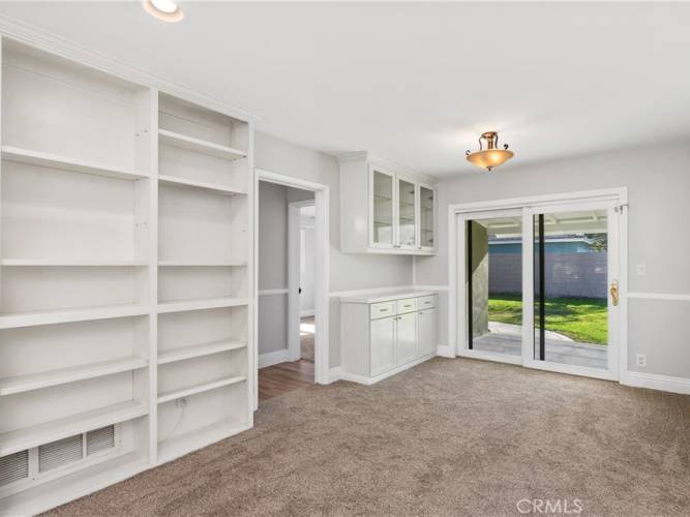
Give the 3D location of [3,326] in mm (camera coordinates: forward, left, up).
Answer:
(2059, 1659, -331)

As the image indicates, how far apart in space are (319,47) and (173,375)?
2408 millimetres

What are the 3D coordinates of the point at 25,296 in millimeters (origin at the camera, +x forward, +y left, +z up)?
(2300, 1741, -206)

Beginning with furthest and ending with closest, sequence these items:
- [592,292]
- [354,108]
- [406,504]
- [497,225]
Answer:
1. [497,225]
2. [592,292]
3. [354,108]
4. [406,504]

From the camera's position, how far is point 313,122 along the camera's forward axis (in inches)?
133

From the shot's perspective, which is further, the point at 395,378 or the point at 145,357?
the point at 395,378

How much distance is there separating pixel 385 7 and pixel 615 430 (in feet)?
10.7

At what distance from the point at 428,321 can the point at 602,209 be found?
2.41 meters

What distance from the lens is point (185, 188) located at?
3015 mm

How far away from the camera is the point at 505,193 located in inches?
190

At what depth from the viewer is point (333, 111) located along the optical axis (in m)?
3.12

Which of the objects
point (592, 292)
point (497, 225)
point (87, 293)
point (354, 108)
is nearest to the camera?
point (87, 293)

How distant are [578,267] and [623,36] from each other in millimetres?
2927

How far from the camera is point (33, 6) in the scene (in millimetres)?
1969

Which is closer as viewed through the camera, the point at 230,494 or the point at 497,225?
the point at 230,494

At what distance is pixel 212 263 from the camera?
2896 millimetres

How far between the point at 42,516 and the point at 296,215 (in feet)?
12.8

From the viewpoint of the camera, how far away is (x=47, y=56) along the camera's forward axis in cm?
230

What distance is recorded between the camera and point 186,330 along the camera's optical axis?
3016 mm

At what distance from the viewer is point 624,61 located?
223cm

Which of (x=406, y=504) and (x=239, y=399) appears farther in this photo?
(x=239, y=399)

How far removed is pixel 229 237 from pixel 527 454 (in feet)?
8.84

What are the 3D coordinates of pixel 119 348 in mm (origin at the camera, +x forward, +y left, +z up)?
(2642, 1432, -578)
